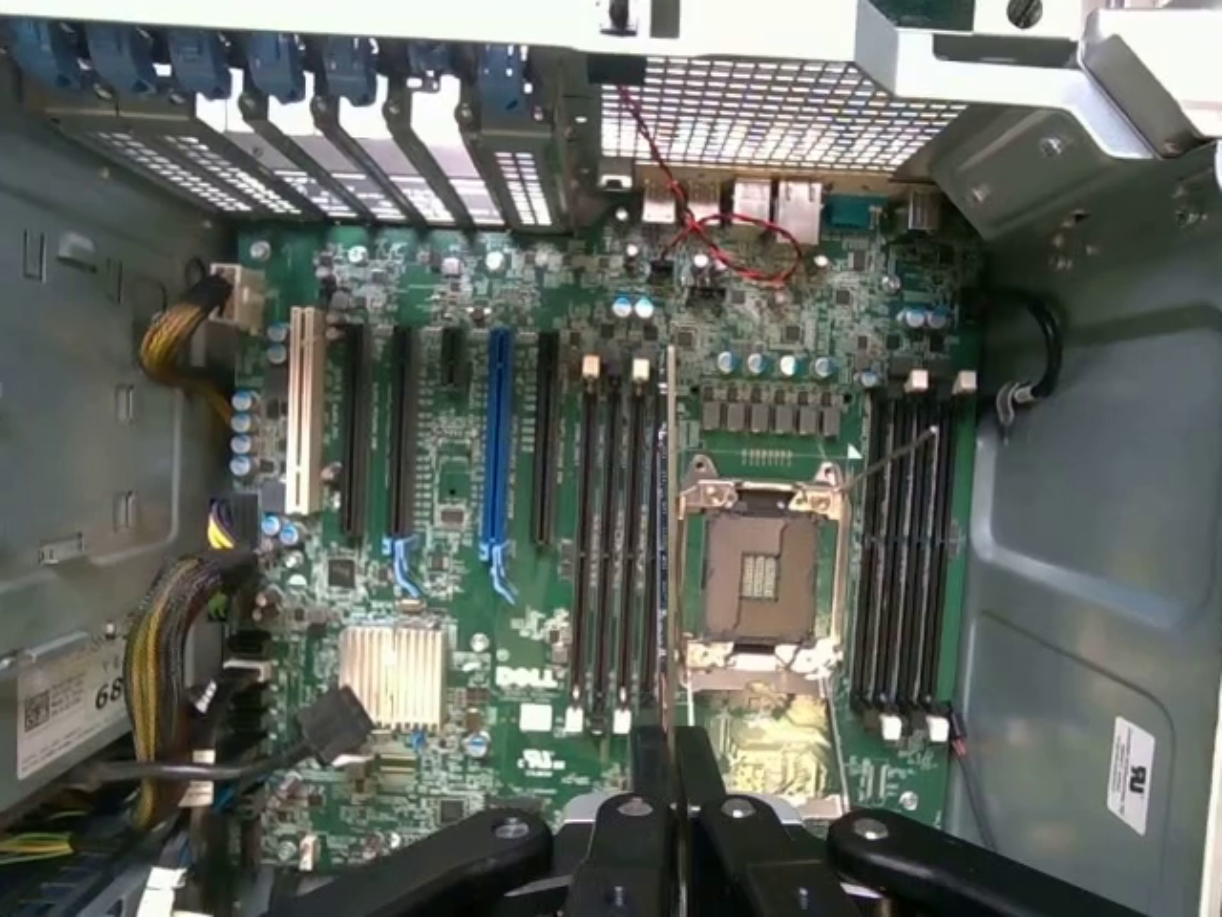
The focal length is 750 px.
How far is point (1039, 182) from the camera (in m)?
0.23
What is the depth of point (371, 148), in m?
0.23
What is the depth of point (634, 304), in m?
0.32
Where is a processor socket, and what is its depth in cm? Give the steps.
Pixel: (757, 572)
Edge pixels: (761, 682), (765, 479)
Size in the image = √((765 - 761)² + (682 - 479)²) = 203 px
True size ≈ 8.7 cm
Distance = focal length · true size / size in the image = 750 · 8.7 / 203 = 32.1 cm
